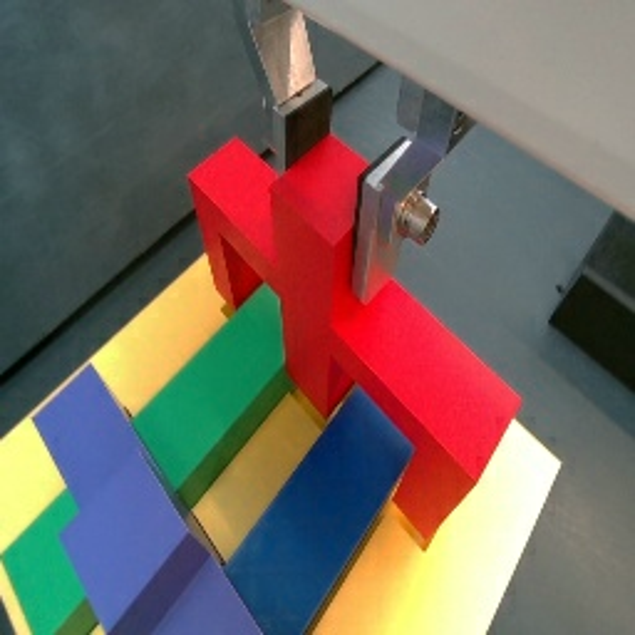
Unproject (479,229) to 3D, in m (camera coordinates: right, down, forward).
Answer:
(0.156, -0.063, 0.356)

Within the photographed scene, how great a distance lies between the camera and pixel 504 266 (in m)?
0.338

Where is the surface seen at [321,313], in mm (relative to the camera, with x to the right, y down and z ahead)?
(4, -2, 145)

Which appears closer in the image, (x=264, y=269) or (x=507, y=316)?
(x=264, y=269)

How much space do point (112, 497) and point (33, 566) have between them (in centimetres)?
7.0

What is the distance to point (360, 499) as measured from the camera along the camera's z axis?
6.86 inches

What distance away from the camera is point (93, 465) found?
165mm

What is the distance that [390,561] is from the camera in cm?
18.9

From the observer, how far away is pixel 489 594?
18.3 cm

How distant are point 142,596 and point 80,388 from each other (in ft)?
0.297

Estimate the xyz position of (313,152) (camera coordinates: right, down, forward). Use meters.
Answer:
(0.001, -0.044, 0.137)

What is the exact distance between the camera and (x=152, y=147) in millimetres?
328

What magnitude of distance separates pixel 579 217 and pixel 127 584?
1.375 ft

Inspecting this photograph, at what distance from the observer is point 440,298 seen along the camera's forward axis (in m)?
0.322

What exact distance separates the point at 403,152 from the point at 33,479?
0.723ft

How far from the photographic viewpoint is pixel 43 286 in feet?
0.961

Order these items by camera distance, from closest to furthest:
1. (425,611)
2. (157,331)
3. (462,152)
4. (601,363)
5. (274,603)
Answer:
(274,603) < (425,611) < (157,331) < (601,363) < (462,152)

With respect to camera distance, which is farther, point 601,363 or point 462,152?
point 462,152

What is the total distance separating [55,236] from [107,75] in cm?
10.5

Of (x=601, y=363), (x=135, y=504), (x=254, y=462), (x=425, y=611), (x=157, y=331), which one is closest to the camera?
(x=135, y=504)

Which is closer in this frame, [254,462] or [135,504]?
[135,504]

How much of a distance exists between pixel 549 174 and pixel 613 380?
17.4 centimetres

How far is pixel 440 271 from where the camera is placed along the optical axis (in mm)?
335
